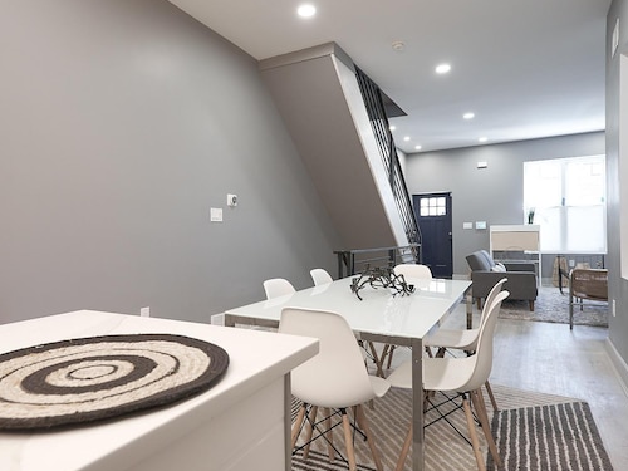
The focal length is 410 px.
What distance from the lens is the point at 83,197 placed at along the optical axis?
2.61 meters

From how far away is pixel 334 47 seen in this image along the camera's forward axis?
405cm

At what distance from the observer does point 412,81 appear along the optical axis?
16.9 feet

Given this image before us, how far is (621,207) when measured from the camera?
3.17m

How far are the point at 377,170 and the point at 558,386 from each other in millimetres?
2838

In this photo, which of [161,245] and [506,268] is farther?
[506,268]

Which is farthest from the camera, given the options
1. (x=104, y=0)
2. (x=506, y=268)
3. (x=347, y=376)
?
(x=506, y=268)

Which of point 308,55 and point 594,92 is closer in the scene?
point 308,55

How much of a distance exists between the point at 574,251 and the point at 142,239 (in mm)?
8116

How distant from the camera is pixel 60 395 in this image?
19.7 inches

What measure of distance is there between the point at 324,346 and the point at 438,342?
1.07m

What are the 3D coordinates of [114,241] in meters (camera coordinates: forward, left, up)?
(2.80, 1.40, -0.04)

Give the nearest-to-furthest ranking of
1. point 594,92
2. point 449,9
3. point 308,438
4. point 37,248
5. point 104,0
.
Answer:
point 308,438 < point 37,248 < point 104,0 < point 449,9 < point 594,92

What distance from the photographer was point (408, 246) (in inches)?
234

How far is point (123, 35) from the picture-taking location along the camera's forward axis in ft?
9.58

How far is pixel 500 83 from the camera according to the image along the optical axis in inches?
209

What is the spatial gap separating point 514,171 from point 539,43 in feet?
16.2

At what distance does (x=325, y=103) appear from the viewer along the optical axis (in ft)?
14.4

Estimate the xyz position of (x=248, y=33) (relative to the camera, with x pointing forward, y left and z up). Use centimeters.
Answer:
(384, 62, 189)

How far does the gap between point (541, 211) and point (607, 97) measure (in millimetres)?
5204

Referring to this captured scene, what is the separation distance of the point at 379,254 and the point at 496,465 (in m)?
4.26

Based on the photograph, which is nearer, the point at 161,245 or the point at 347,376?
the point at 347,376

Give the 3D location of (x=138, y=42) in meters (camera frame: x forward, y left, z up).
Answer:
(3.04, 1.32, 1.45)
